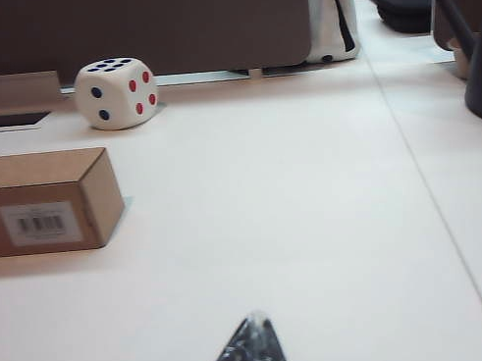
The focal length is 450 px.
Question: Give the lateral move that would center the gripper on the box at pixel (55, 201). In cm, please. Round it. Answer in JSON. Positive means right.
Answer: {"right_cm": -19}

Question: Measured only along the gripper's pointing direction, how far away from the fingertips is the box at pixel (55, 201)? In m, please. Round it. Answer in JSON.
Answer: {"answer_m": 0.22}

